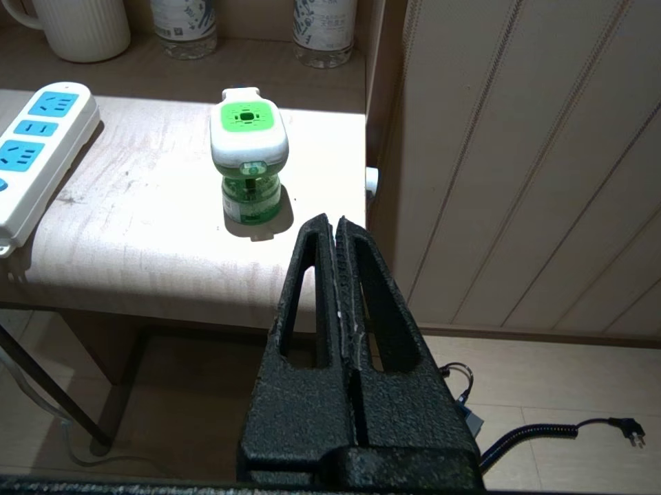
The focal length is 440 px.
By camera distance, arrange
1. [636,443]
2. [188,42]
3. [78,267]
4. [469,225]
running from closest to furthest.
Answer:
[78,267]
[188,42]
[469,225]
[636,443]

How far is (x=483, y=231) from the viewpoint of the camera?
887mm

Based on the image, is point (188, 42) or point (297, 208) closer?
point (297, 208)

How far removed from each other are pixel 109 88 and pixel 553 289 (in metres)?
0.970

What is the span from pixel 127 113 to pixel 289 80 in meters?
0.173

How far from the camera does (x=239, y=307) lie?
334mm

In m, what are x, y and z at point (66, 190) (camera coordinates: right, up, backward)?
(-0.218, 0.047, -0.351)

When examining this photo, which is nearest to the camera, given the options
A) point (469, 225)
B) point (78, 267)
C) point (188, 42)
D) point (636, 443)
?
point (78, 267)

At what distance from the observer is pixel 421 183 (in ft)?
2.607

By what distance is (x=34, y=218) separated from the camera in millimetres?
320

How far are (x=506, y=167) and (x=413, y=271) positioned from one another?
13.05 inches

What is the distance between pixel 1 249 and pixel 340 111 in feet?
1.046

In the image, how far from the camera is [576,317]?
3.703 feet

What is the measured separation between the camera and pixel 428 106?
665 millimetres

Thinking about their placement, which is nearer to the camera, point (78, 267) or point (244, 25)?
point (78, 267)

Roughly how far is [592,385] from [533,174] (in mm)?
696

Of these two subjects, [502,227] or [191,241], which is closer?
[191,241]

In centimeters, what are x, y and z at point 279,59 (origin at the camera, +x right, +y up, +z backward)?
(-5.9, 21.7, -51.0)

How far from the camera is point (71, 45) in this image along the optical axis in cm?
46.4

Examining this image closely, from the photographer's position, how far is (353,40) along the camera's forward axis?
52.5 centimetres

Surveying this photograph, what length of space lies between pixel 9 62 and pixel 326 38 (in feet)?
1.180

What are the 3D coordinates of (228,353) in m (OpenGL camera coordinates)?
(-0.243, -0.251, -1.034)

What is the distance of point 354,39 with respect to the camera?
0.522 m
